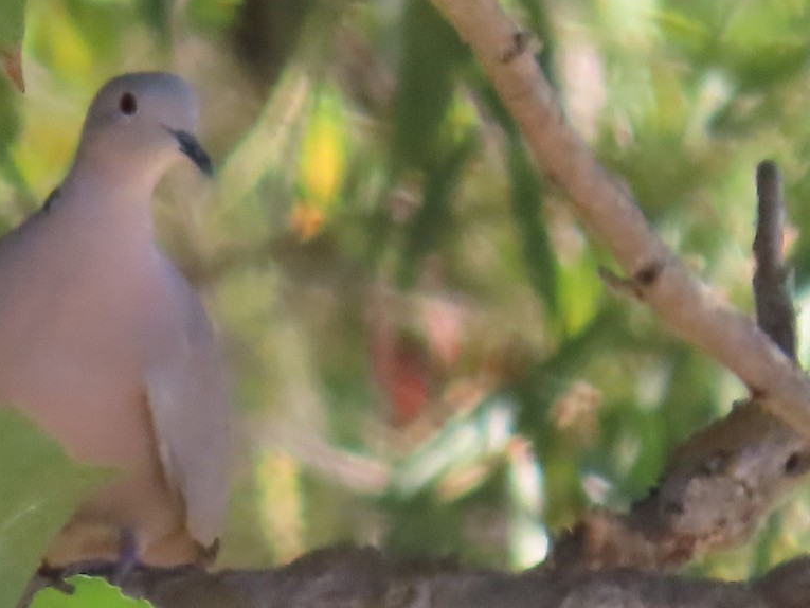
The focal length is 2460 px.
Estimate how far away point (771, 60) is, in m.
1.22
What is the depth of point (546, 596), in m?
0.88
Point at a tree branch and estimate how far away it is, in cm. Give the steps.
Pixel: (773, 264)
Edges: (766, 160), (791, 358)
Size in the image = sqrt((791 - 766)**2 + (358 - 160)**2) = 200 px
Real size ~ 7.5 cm
Distance from the camera = focal length * real size / size in the image = 2460 * 7.5 / 200 = 92.2 cm
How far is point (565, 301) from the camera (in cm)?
128.2
